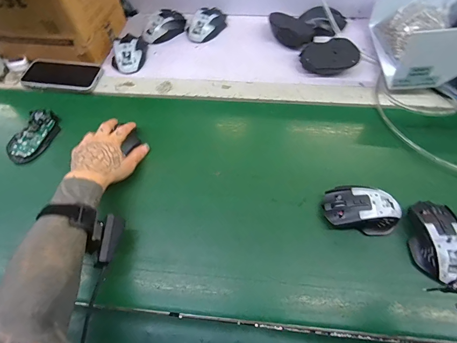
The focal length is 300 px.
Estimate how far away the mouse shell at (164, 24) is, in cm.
71.9
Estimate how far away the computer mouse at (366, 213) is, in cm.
45.7
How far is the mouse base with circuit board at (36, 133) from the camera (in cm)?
56.8
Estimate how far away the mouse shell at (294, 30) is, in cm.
68.7
